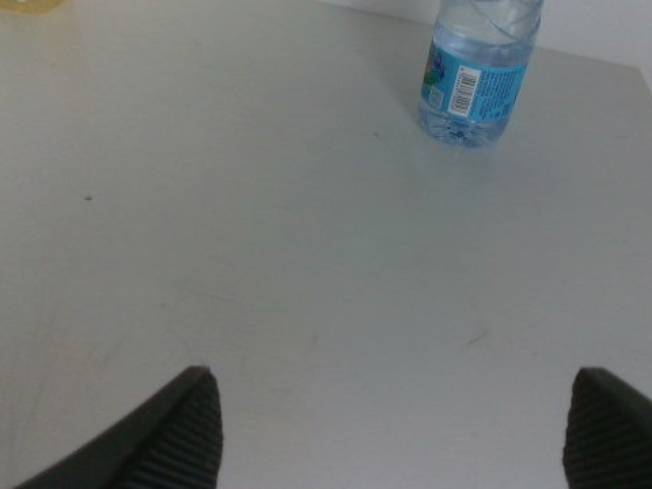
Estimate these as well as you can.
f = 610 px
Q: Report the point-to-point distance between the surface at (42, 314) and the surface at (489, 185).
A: 0.266 m
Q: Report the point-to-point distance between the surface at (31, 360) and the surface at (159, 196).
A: 0.117 m
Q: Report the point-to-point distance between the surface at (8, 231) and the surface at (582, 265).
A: 0.303 m
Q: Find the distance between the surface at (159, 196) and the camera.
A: 0.345 m
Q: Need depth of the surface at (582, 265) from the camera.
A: 0.345 m
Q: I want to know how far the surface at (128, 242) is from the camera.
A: 0.315 m
